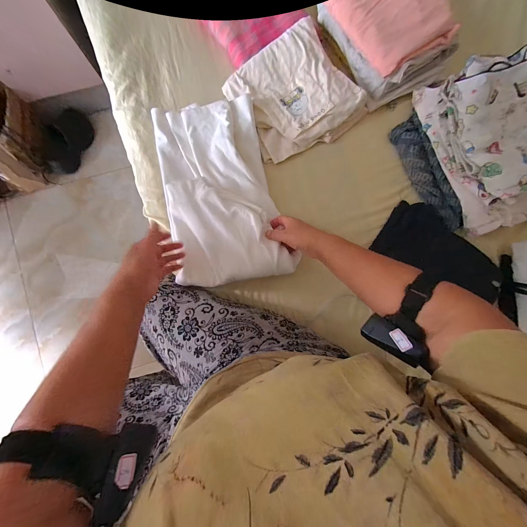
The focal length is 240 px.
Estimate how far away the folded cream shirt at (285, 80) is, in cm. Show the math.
Endpoints: (264, 159), (361, 88)
True size ≈ 27.3 cm
Size in pixels = sqrt((361 - 264)^2 + (159 - 88)^2) = 120 px
Distance from the camera = focal length * true size / size in pixels = 240 * 27.3 / 120 = 54.6 cm
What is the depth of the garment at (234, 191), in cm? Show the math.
Endpoints: (215, 101), (242, 280)
True size ≈ 37.3 cm
Size in pixels = sqrt((242 - 215)^2 + (280 - 101)^2) = 181 px
Distance from the camera = focal length * true size / size in pixels = 240 * 37.3 / 181 = 49.5 cm
